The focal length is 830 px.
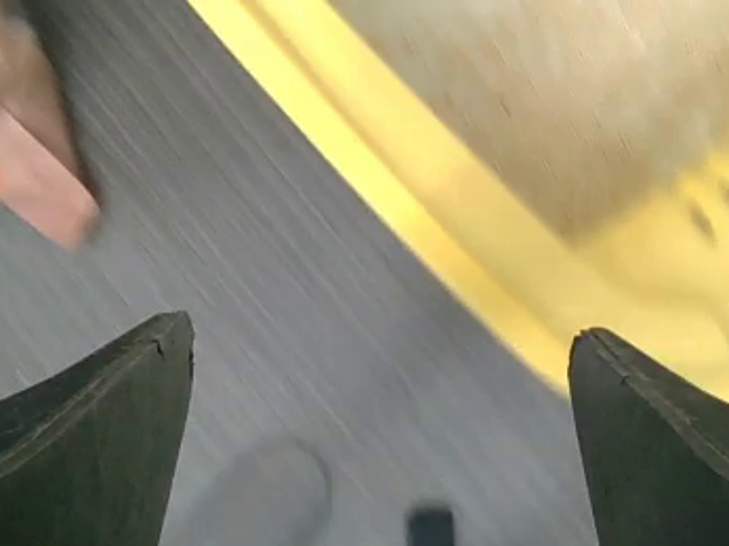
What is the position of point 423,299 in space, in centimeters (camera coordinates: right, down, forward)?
(2.6, 1.1, 36.1)

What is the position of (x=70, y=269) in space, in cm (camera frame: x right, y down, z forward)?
(-13.7, -0.2, 38.8)

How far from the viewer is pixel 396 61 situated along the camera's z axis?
14.06 inches

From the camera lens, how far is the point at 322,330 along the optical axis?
369mm

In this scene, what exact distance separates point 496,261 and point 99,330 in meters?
0.214

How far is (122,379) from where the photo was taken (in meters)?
0.116

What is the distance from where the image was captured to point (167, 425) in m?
0.139

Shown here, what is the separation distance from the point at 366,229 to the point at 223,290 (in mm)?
71

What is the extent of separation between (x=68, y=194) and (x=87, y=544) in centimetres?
29.3

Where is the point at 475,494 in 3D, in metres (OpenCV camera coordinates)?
(0.049, 0.096, 0.361)

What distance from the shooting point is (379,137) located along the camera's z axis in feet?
0.790

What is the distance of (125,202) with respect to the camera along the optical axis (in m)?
0.382

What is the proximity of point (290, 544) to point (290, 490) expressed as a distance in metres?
0.025

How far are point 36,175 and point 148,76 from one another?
0.218ft

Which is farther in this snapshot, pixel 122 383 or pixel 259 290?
pixel 259 290

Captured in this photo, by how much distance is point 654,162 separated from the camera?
338mm

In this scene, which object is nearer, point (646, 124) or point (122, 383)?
point (122, 383)

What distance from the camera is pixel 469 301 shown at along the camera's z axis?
0.905 ft

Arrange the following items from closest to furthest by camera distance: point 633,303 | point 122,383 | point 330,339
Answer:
point 122,383, point 633,303, point 330,339

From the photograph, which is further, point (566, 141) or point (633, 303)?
point (566, 141)

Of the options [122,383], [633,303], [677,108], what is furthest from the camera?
[677,108]

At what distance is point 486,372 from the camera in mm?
358

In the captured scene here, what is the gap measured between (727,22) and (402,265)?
0.558ft
